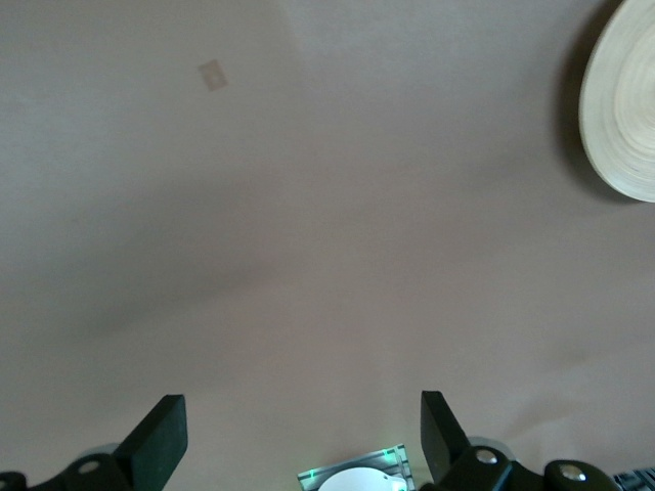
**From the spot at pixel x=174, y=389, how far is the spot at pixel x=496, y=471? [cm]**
approximately 59.1 centimeters

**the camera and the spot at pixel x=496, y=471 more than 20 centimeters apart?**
no

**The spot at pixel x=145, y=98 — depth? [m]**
approximately 0.456 meters

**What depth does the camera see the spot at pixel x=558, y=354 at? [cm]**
approximately 65.4 centimeters

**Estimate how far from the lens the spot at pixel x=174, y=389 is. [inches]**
approximately 23.5 inches

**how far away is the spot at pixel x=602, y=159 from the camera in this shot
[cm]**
approximately 50.4 centimeters

